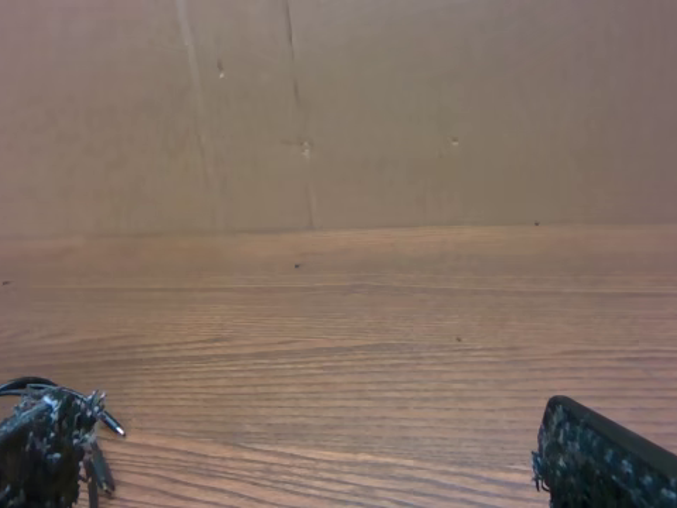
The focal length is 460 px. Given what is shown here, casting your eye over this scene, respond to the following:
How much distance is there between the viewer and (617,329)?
0.392m

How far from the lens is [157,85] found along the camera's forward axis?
1.991ft

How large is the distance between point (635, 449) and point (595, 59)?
555mm

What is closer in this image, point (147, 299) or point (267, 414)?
point (267, 414)

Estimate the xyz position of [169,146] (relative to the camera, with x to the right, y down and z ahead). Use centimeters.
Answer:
(-24.0, -15.3, 63.9)

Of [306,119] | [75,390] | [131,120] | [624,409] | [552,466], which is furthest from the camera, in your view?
[131,120]

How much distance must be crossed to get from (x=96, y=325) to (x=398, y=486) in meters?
0.362

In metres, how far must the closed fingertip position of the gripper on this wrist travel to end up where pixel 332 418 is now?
0.256

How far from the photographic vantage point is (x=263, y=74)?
57.8cm

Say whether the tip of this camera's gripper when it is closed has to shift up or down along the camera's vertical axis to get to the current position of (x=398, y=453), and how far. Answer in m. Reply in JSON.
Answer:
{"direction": "down", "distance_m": 0.097}

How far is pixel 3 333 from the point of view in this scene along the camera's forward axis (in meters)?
0.484

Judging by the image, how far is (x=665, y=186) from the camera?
1.805 feet

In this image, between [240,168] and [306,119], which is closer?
[306,119]

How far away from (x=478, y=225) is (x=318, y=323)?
0.283m

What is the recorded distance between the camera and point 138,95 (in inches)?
24.27

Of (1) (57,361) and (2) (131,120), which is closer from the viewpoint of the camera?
(1) (57,361)

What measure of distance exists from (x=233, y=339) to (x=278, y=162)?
0.915 ft

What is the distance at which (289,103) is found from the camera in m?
0.587

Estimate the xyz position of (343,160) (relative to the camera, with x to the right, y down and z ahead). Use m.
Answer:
(0.006, -0.124, 0.605)

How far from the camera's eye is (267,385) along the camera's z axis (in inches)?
14.62

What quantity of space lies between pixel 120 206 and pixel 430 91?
48.5 centimetres

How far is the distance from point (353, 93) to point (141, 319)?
36.4 centimetres

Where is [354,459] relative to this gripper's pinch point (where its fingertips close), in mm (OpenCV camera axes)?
(15, 100, 206)

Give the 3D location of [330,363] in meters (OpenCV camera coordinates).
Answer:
(-0.007, 0.093, 0.389)

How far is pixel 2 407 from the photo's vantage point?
376 millimetres

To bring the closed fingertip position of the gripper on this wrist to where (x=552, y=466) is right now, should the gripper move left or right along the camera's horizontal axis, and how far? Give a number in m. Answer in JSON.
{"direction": "right", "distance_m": 0.047}

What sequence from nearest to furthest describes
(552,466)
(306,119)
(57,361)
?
(552,466)
(57,361)
(306,119)
